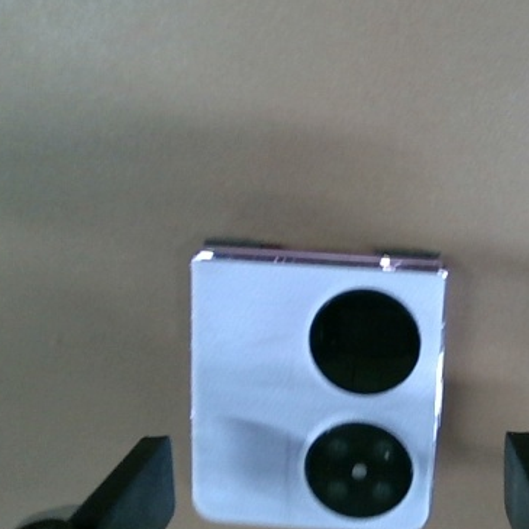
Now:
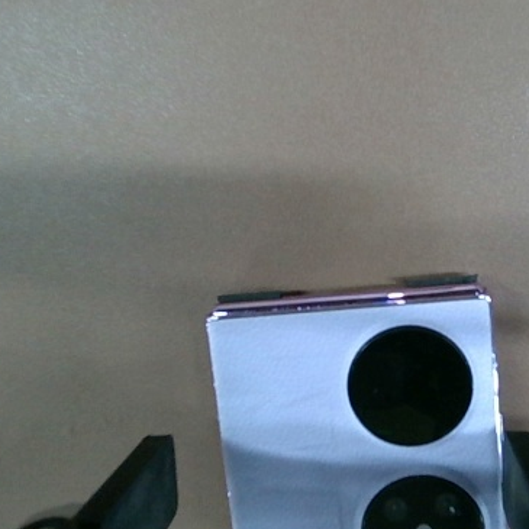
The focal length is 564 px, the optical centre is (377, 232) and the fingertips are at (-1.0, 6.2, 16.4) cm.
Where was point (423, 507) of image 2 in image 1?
[362, 451]
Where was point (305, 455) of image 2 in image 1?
[263, 390]
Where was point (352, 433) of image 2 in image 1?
[308, 377]
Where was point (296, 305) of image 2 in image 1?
[273, 257]
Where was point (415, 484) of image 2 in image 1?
[357, 430]
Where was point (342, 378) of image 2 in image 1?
[306, 327]
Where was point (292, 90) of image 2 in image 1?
[297, 61]
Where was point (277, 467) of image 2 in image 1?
[238, 397]
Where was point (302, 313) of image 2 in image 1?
[277, 265]
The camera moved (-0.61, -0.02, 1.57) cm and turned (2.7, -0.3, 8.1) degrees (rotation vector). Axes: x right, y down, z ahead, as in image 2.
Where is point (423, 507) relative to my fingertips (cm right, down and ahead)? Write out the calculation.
In image 1: (362, 451)
Lens distortion: small
Corrected for the turn = (362, 451) rotated by (-2.7, 0.3, -8.1) degrees = (398, 482)
Disparity in x = 398 - 423 = -25 px
Pixels from centre = 398 - 377 = 21 px
Depth = (focal length * move right - pixels from centre * move ahead) / disparity = (564 * (-0.61) - 21 * 1.57) / (-25) = (-344.04 - 32.97) / (-25) = -377.01 / (-25) = 15.1 cm
Right of the camera = (x - centre x) * depth / focal length = (423 - 377) * 15.1 / 564 = 1.2 cm
Down from the camera = (y - centre y) * depth / focal length = (507 - 232) * 15.1 / 564 = 7.4 cm
From the fingertips = (right, down, depth) - fingertips = (1.2, 7.4, 15.1) - (-1.0, 6.2, 16.4) = (2.2, 1.2, -1.3) cm
Between the fingers? maybe
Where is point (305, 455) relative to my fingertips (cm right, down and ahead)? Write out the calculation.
In image 1: (263, 390)
Lens distortion: small
Corrected for the turn = (263, 390) rotated by (-2.7, 0.3, -8.1) degrees = (290, 433)
Disparity in y = 433 - 455 = -22 px
Pixels from centre = 433 - 232 = 201 px
Depth = (focal length * move down - pixels from centre * move ahead) / disparity = (564 * (-0.02) - 201 * 1.57) / (-22) = (-11.28 - 315.57) / (-22) = -326.85 / (-22) = 14.9 cm
Right of the camera = (x - centre x) * depth / focal length = (305 - 377) * 14.9 / 564 = -1.9 cm
Down from the camera = (y - centre y) * depth / focal length = (455 - 232) * 14.9 / 564 = 5.9 cm
From the fingertips = (right, down, depth) - fingertips = (-1.9, 5.9, 14.9) - (-1.0, 6.2, 16.4) = (-0.9, -0.3, -1.5) cm
Between the fingers? yes
